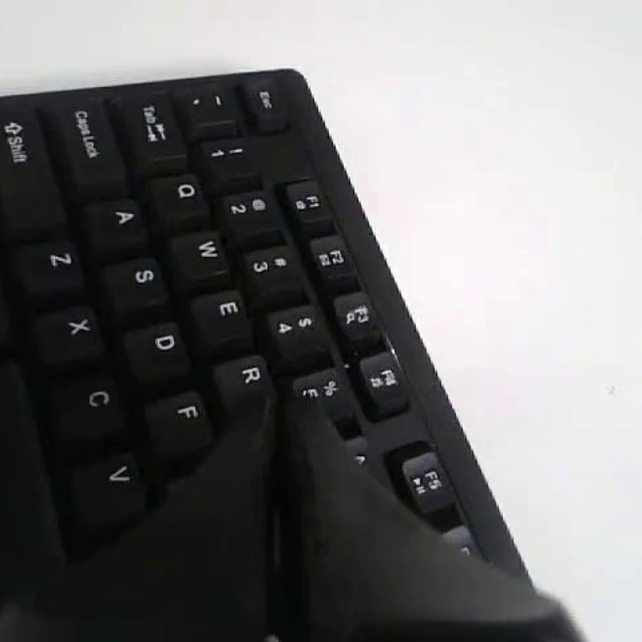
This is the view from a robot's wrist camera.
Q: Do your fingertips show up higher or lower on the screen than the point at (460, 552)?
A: higher
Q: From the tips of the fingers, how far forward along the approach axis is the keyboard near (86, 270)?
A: 6.2cm
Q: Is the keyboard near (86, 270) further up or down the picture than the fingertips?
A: up
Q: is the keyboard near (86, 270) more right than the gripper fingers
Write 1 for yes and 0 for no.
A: 0
